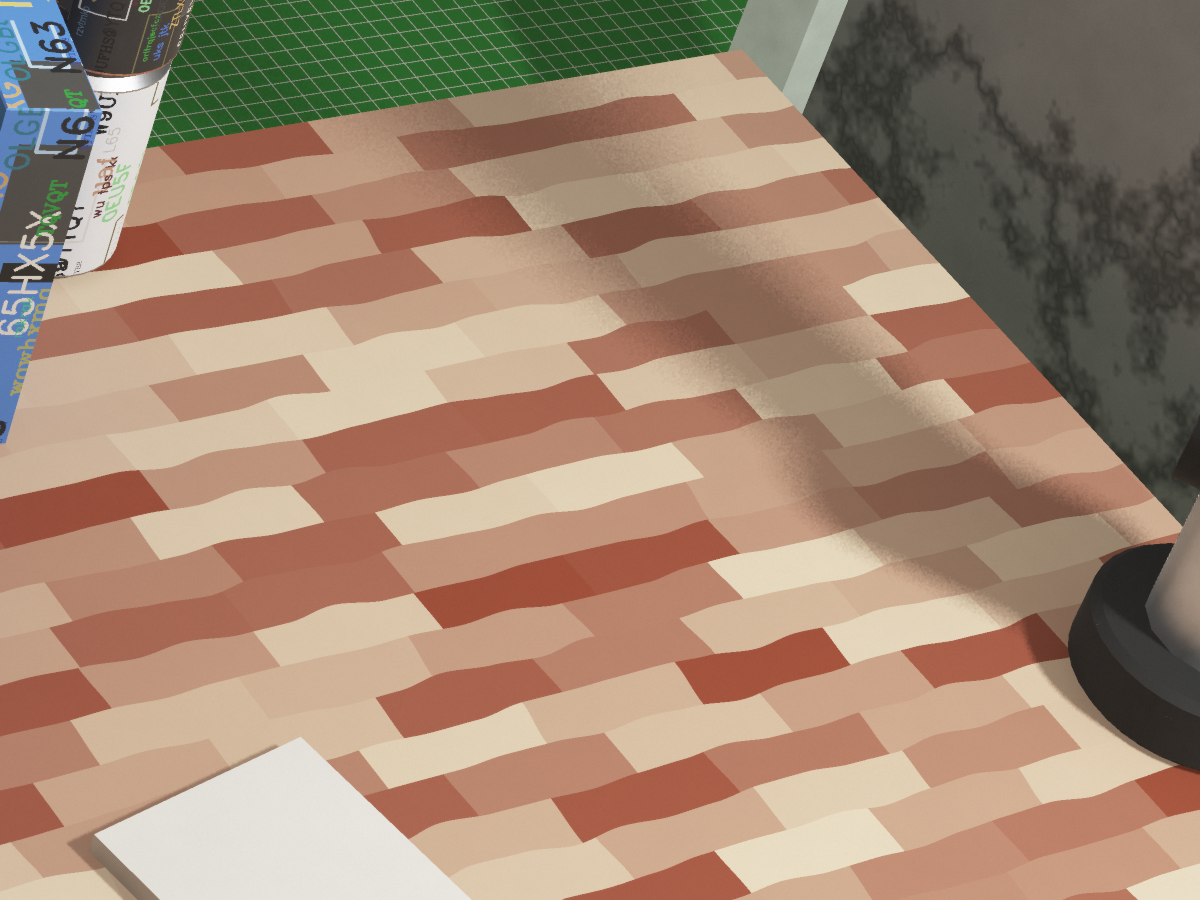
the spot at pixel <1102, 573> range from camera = 2.13 m.
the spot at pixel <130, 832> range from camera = 1.86 m.
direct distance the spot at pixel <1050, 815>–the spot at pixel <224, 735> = 0.36 m.
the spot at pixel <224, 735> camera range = 1.93 m.
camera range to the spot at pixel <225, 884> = 1.86 m.
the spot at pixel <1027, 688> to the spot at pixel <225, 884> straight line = 0.41 m.
